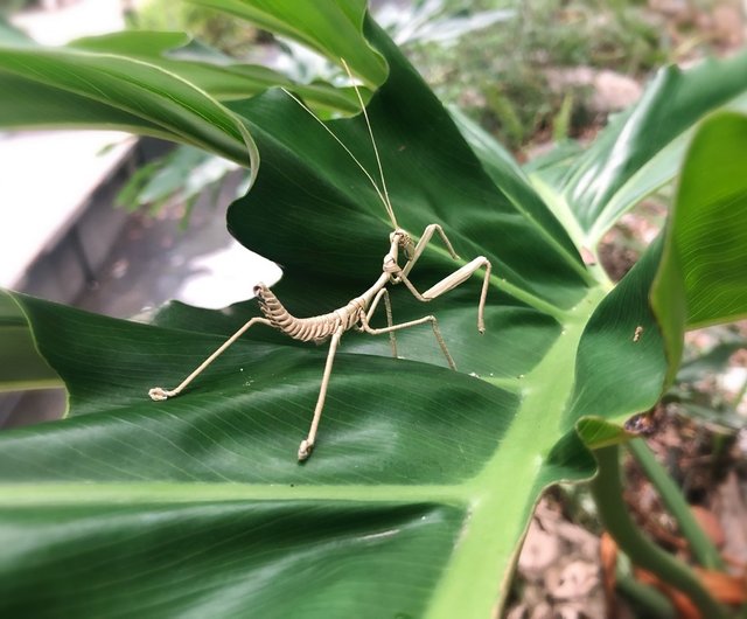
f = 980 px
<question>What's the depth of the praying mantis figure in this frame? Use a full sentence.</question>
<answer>The distance from the camera to the praying mantis figure is 13.3in.</answer>
